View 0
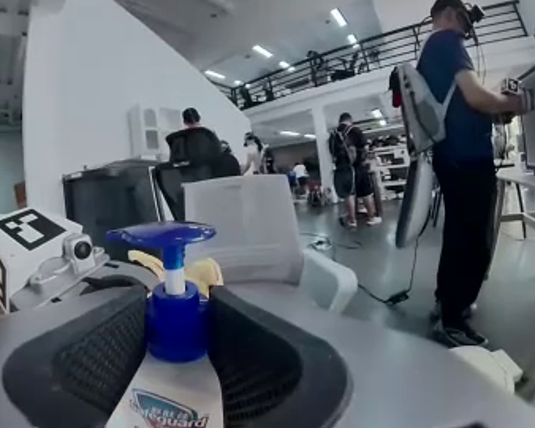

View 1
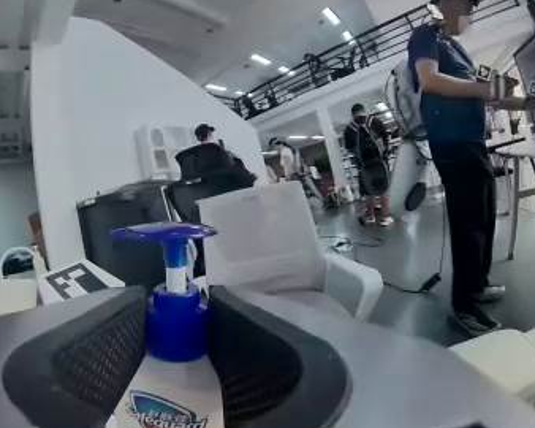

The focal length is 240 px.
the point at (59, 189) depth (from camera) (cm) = 116
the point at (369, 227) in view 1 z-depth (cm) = 351
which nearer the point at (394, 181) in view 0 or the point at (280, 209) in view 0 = point at (280, 209) in view 0
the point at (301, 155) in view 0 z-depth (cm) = 658
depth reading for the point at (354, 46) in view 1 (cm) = 494
